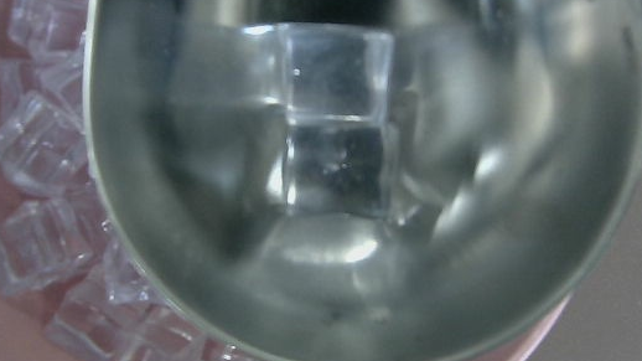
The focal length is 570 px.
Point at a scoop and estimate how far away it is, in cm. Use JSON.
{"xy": [368, 117], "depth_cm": 11.3}
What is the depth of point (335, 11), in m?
0.12
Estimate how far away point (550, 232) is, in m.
0.10
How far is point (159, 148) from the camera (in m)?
0.11
